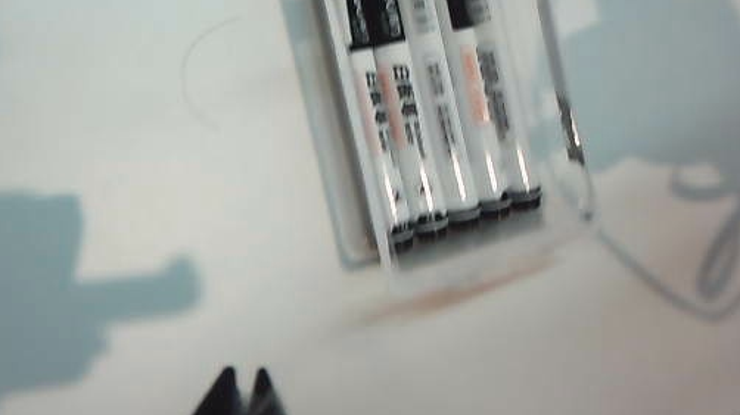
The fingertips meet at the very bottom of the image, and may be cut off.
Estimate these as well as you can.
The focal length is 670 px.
- gripper tip distance to the markers at pixel (x=422, y=53): 18.5 centimetres.
